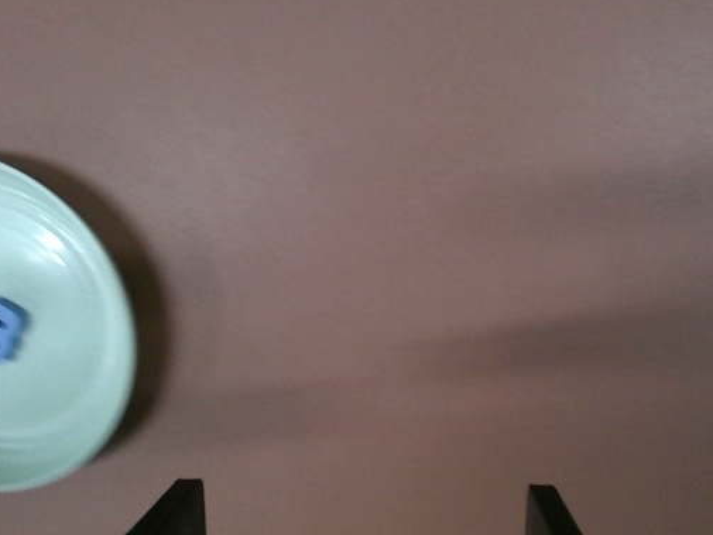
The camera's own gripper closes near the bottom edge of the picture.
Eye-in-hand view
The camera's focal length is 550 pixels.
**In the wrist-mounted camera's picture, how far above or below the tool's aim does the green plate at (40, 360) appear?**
0.5 inches up.

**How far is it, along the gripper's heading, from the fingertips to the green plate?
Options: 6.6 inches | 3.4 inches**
6.6 inches

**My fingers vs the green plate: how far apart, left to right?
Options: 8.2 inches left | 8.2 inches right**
8.2 inches left

